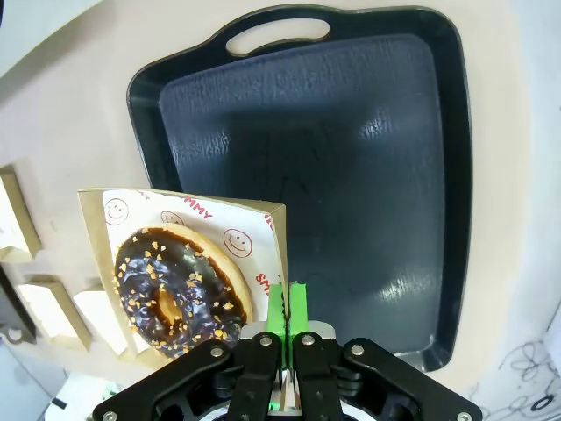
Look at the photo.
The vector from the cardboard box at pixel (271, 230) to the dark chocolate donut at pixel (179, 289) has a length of 4.9cm.
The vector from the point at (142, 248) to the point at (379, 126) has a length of 20.5cm.
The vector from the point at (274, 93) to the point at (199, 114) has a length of 7.2cm.
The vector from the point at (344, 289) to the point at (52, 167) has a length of 38.2cm.
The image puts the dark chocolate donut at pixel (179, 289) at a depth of 13.4cm.
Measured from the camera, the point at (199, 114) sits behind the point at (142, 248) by 13.3cm.
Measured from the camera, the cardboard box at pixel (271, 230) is 14.0cm away.
